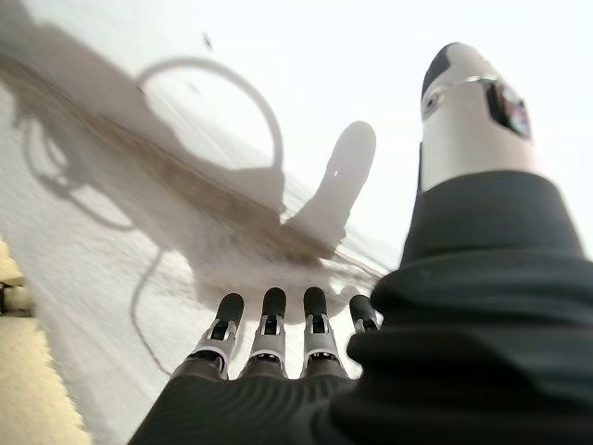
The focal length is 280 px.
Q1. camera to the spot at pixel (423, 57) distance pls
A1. 7.1 inches.

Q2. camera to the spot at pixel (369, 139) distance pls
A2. 6.7 inches.

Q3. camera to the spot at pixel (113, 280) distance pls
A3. 9.3 inches.

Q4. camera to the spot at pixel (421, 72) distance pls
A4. 7.1 inches.

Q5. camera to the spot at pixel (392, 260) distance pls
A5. 7.0 inches.

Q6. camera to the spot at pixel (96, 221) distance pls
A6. 9.2 inches.

